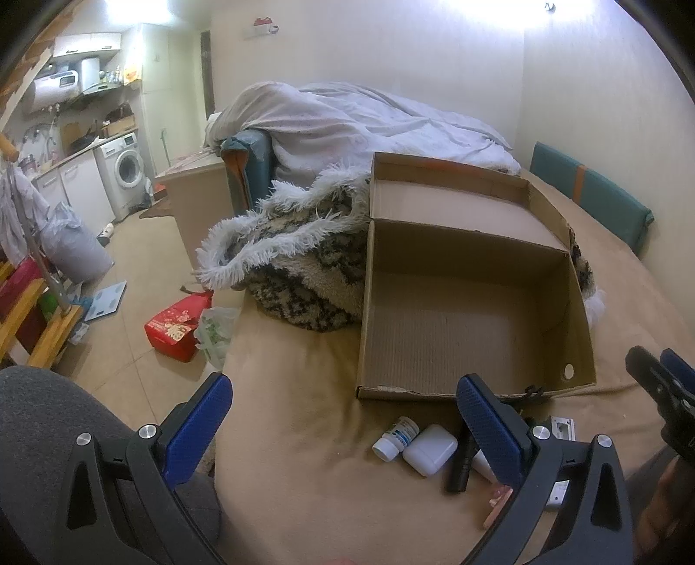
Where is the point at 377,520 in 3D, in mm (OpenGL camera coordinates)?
(30, -209, -183)

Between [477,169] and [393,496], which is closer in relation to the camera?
[393,496]

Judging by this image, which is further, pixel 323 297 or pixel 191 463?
pixel 323 297

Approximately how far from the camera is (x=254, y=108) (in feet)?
1.73

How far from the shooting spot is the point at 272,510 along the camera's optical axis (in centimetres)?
18.6

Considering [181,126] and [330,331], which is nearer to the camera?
[330,331]

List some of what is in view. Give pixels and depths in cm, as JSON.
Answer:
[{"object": "white earbud case", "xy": [430, 449], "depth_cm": 22.5}, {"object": "red box", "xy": [173, 327], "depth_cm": 80.7}, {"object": "furry patterned blanket", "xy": [299, 269], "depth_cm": 33.5}, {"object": "white pill bottle", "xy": [395, 437], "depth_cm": 23.1}]

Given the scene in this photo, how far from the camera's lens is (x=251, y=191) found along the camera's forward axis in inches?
20.27

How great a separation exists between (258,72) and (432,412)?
1.84m

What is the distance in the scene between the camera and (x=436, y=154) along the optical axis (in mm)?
908

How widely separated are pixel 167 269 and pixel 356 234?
52.28 inches

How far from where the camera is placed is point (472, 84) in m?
1.19

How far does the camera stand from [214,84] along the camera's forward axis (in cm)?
116.2

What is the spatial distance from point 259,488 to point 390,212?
33.0 centimetres

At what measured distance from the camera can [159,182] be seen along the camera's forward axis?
700mm

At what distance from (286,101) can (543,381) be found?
75.6 cm

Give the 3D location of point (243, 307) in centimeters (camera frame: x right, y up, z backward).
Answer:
(-15.5, -1.8, -39.1)

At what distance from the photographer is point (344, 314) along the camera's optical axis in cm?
35.1
